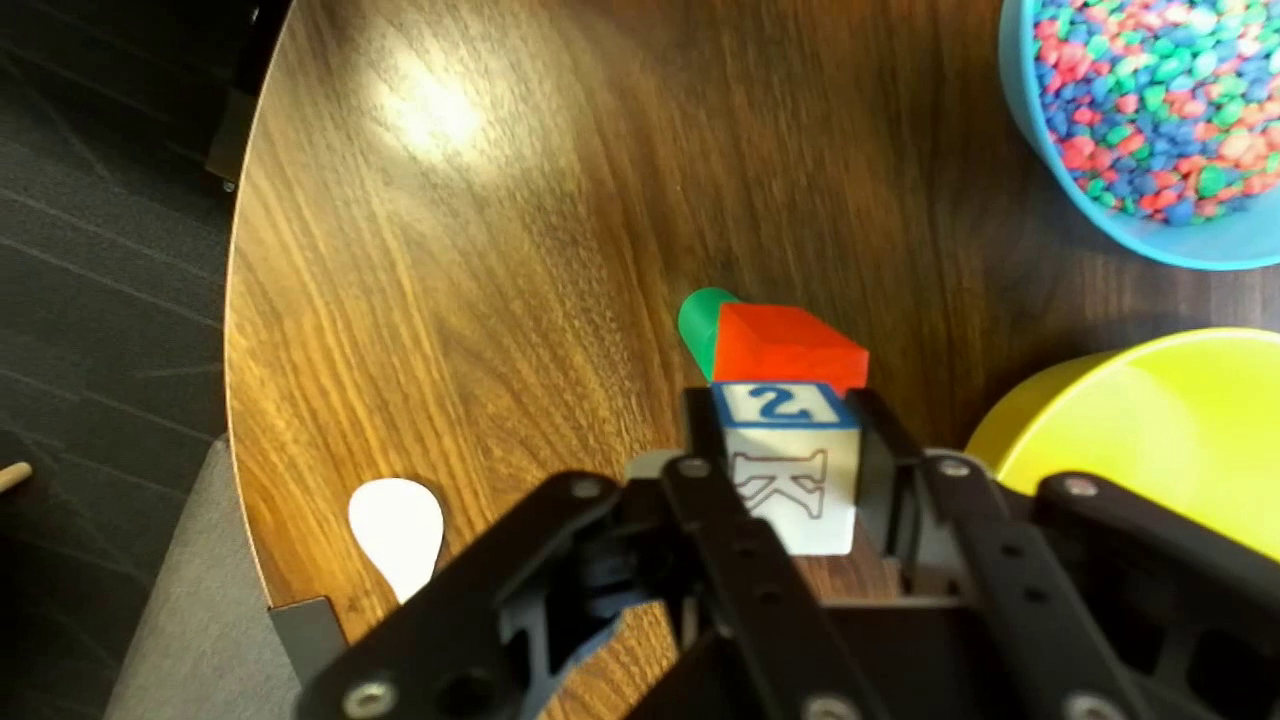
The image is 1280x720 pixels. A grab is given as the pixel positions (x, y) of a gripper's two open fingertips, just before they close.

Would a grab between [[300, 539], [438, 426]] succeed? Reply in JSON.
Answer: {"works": false, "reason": "slips"}

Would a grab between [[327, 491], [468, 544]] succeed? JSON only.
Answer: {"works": true}

